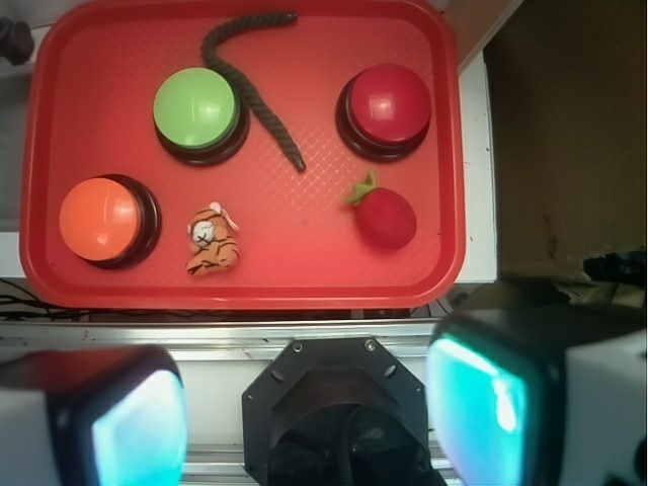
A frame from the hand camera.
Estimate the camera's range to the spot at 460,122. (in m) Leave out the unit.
0.304
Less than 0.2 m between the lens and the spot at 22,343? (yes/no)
No.
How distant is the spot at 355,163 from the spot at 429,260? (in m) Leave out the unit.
0.115
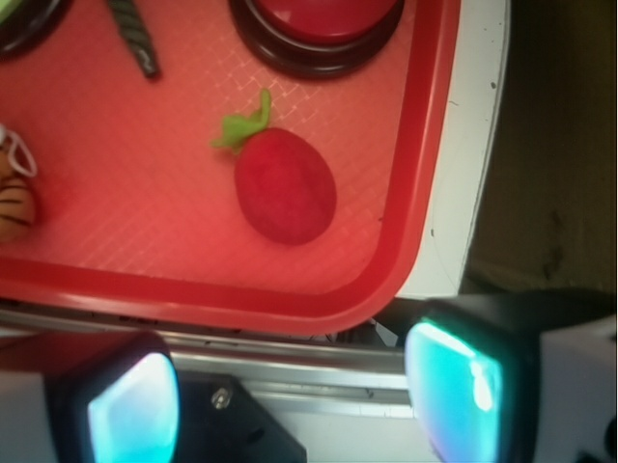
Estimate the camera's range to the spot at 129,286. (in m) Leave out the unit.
0.173
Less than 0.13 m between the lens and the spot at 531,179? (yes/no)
No.
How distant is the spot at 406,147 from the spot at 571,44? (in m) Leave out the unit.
0.122
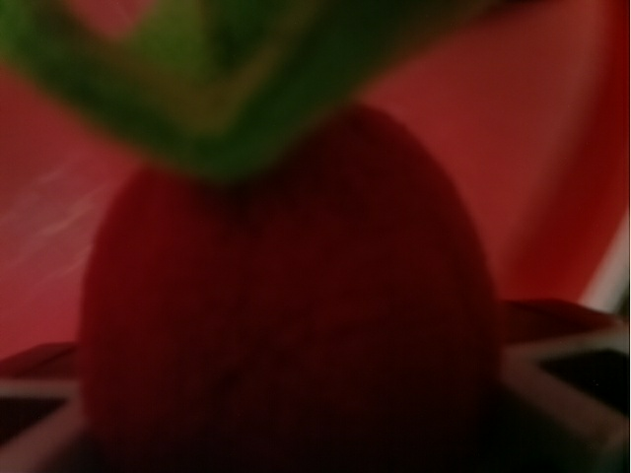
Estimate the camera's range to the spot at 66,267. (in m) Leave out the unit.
0.082
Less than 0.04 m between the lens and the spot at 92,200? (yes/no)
No.
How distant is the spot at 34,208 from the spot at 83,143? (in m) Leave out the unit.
0.022
